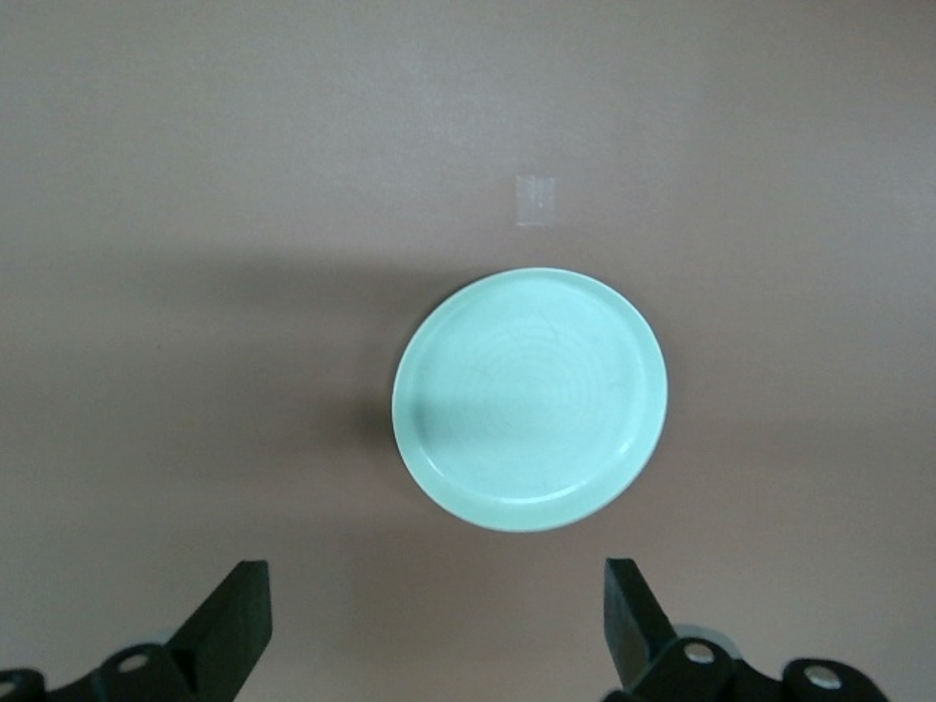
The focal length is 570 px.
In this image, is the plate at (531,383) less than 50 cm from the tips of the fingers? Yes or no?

yes

